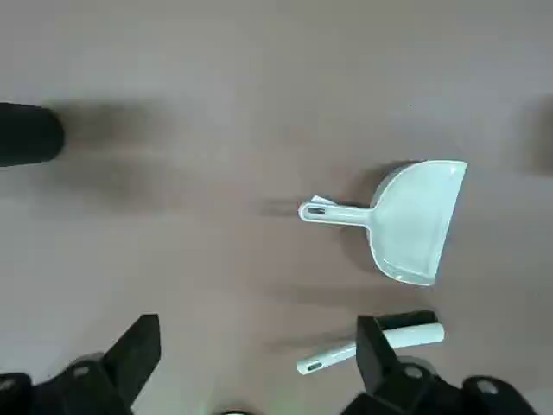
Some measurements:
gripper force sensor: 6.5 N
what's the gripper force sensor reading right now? the gripper force sensor reads 6.5 N.
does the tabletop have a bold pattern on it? no, it looks plain and smooth, with just some soft shadows on it.
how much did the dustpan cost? can't tell from the photo
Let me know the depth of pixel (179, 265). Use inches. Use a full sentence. Along the camera's viewing axis, pixel (179, 265) is 25.0 inches out.
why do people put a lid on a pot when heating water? a lid keeps the heat and steam in, so the water boils faster.
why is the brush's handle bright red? it isn't red, the brush's handle is a pale whitish color.
